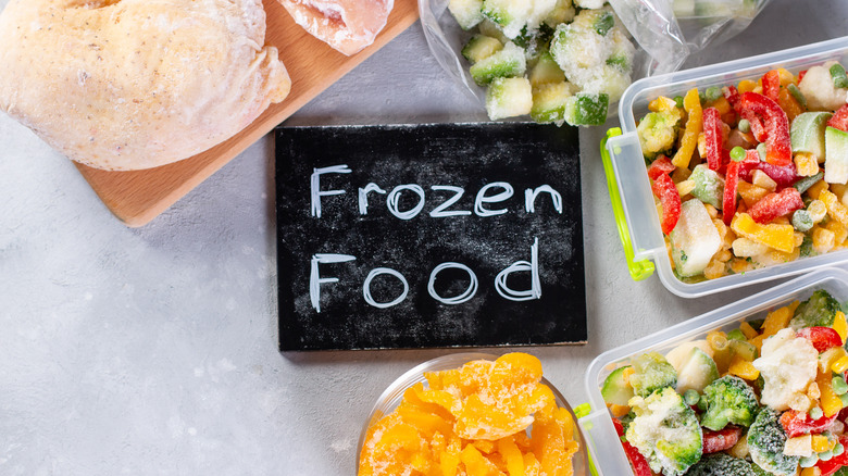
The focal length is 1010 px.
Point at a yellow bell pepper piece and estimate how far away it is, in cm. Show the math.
Pixel: (689, 128)
Edges: (683, 166), (697, 88)
Size in pixels = sqrt((697 - 683)**2 + (166 - 88)**2) = 79 px
True size ~ 4.9 cm
Depth = focal length * true size / size in pixels = 1010 * 4.9 / 79 = 62.6 cm
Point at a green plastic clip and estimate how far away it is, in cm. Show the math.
Pixel: (619, 214)
Edges: (607, 130), (639, 280)
Size in pixels = sqrt((639 - 607)**2 + (280 - 130)**2) = 153 px
True size ~ 9.8 cm
Depth = focal length * true size / size in pixels = 1010 * 9.8 / 153 = 64.7 cm
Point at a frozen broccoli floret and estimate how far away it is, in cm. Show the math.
Pixel: (728, 403)
Edges: (701, 421), (752, 389)
Size in pixels = sqrt((752 - 701)**2 + (421 - 389)**2) = 60 px
True size ~ 3.5 cm
Depth = focal length * true size / size in pixels = 1010 * 3.5 / 60 = 58.9 cm
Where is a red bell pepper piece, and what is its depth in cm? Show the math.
Pixel: (769, 126)
Edges: (749, 92), (789, 164)
Size in pixels = sqrt((789 - 749)**2 + (164 - 92)**2) = 82 px
True size ~ 4.9 cm
Depth = focal length * true size / size in pixels = 1010 * 4.9 / 82 = 60.4 cm
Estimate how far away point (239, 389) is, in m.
0.674
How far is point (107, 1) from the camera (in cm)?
57.0
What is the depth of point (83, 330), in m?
0.674
